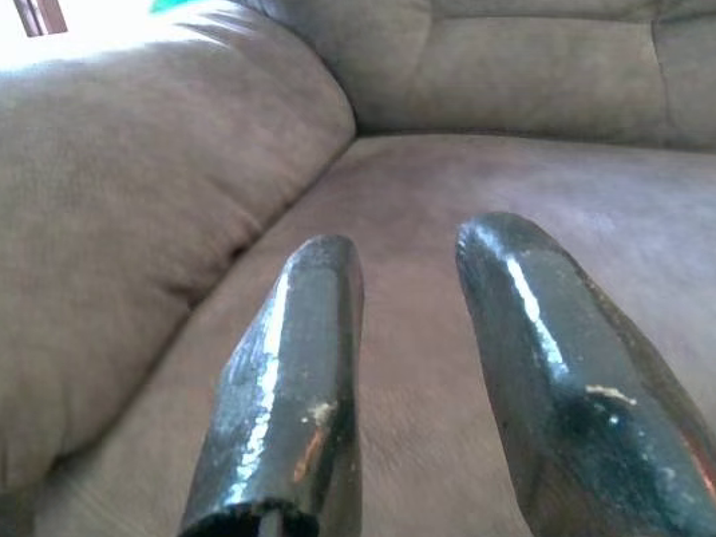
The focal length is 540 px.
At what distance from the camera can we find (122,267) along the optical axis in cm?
29.7

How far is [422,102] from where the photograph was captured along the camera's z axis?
593 mm

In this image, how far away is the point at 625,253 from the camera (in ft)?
1.151

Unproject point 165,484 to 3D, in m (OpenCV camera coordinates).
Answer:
(-0.098, 0.110, 0.273)

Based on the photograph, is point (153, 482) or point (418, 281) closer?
point (153, 482)

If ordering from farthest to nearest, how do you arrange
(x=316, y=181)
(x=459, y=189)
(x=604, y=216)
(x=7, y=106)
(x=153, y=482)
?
(x=316, y=181) → (x=459, y=189) → (x=604, y=216) → (x=7, y=106) → (x=153, y=482)

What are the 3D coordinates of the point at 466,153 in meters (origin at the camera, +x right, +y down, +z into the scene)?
(0.104, -0.112, 0.519)

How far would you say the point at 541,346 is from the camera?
2.46 inches

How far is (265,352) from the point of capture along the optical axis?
62 millimetres

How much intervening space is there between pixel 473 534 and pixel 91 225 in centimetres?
25.0

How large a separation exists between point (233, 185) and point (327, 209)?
8.0 cm

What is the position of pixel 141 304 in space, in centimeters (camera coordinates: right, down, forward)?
(-12.2, 2.0, 30.2)

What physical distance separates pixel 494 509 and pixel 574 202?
25.4 centimetres

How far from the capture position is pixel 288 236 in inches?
16.26

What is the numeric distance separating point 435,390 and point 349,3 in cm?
46.0

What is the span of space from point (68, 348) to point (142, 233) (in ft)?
0.269

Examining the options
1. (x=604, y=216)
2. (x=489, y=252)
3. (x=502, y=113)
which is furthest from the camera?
(x=502, y=113)

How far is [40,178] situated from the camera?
29.0cm

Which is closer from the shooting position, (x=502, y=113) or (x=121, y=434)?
(x=121, y=434)

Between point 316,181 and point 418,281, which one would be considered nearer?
point 418,281

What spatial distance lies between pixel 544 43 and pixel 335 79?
0.739ft

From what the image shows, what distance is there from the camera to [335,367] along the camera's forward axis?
2.37 inches

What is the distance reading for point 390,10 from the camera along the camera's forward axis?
1.878 feet
